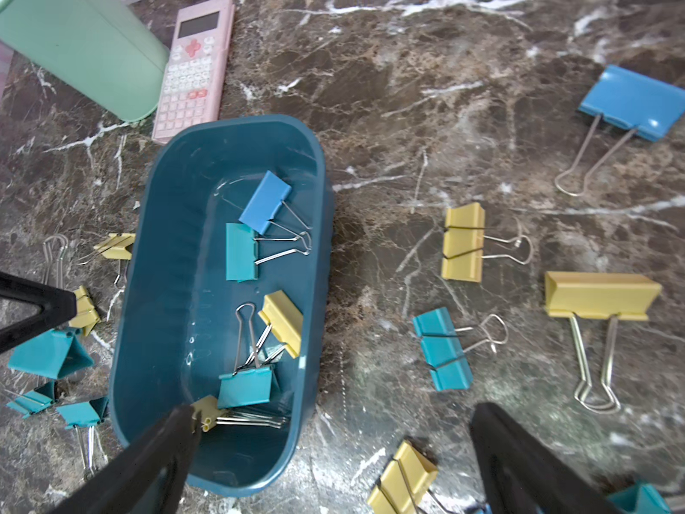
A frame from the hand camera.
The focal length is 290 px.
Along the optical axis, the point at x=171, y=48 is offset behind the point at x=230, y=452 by 131 mm.
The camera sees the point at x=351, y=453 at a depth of 224 mm.
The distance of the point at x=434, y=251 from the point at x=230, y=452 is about 208 mm.
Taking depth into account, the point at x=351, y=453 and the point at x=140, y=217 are 249 mm apart.
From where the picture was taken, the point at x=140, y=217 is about 237 mm away.
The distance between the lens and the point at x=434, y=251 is 232 mm.
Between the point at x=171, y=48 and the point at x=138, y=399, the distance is 364 mm.
